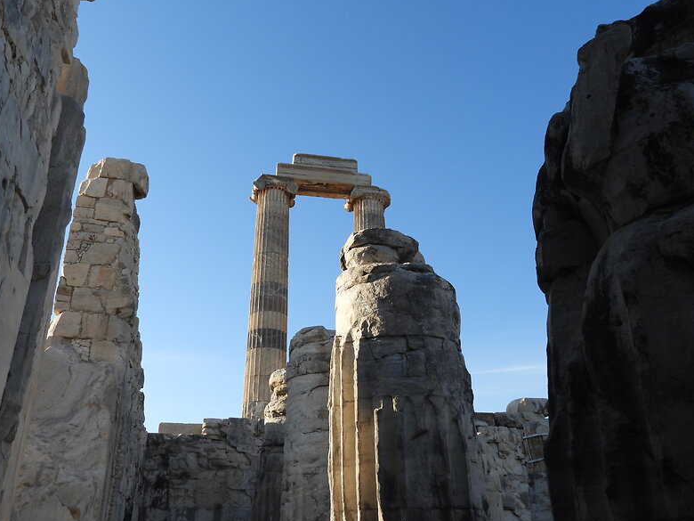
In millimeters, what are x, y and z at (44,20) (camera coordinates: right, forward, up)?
(-1783, 4041, 1413)

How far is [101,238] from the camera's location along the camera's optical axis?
8512mm

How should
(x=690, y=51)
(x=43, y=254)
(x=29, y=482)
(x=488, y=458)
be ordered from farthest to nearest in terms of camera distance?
(x=488, y=458)
(x=29, y=482)
(x=43, y=254)
(x=690, y=51)

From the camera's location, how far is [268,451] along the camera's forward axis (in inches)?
443

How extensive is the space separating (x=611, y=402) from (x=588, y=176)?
697 mm

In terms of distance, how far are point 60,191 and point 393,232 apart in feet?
13.5

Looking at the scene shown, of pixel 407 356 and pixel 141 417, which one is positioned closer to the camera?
pixel 407 356

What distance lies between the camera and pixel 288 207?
1008 inches

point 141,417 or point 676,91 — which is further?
point 141,417

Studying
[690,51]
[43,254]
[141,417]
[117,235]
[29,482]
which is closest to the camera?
[690,51]

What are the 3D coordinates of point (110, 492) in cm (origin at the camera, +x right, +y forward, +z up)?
(-270, 800, -265)

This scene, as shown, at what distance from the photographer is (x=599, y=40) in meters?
2.33

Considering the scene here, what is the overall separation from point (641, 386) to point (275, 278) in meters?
22.0

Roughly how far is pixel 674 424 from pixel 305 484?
843 cm

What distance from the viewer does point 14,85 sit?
354cm

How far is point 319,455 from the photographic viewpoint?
9.82 m

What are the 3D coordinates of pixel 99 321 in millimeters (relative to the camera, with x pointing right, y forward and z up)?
(-2888, 8091, -704)

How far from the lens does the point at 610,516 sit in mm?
2083

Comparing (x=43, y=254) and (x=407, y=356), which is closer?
(x=43, y=254)

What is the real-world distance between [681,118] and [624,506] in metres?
1.11

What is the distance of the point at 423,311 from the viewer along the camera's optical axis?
7.31 m

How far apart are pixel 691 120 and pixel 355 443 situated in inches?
221

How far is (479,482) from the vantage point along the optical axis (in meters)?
7.06
